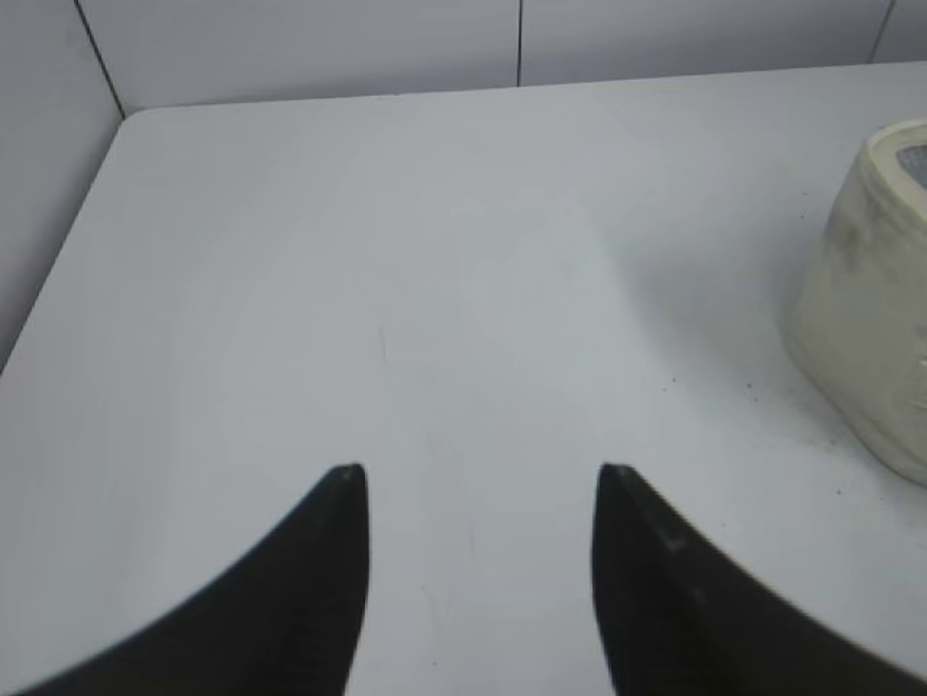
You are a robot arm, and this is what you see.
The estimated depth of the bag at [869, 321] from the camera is 38 cm.
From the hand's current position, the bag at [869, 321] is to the right.
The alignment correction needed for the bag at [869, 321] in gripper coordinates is 21 cm to the right and 6 cm down.
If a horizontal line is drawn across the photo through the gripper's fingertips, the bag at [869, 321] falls above it.
